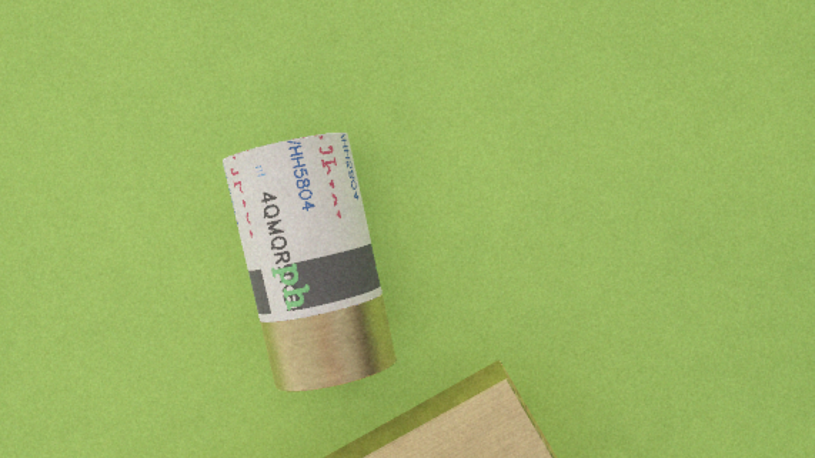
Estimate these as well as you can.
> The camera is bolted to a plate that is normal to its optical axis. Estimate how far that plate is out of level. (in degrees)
3
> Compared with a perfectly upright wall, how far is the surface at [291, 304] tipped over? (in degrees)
74
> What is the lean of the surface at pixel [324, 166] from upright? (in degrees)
50
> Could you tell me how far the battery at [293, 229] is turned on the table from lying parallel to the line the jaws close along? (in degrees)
78
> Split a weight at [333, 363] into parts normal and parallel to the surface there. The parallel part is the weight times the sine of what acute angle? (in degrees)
9
